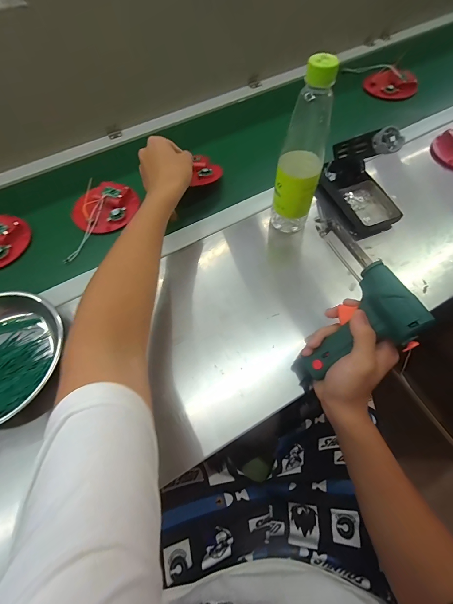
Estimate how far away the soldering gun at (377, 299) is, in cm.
35.9
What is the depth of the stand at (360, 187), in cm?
46.5
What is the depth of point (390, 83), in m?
0.672
